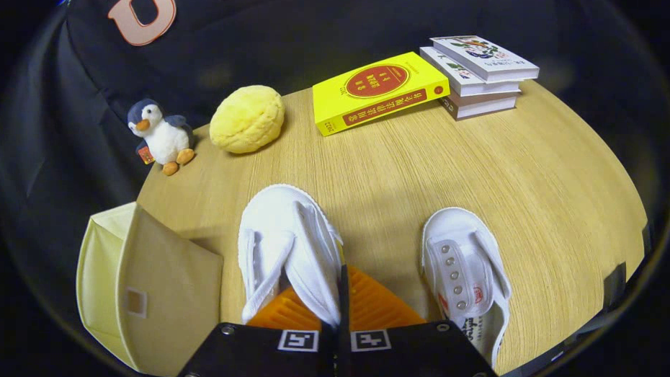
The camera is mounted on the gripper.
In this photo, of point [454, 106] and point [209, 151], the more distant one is point [209, 151].
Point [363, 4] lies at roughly sixteen inches from the camera.
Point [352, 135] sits sixteen inches from the camera.
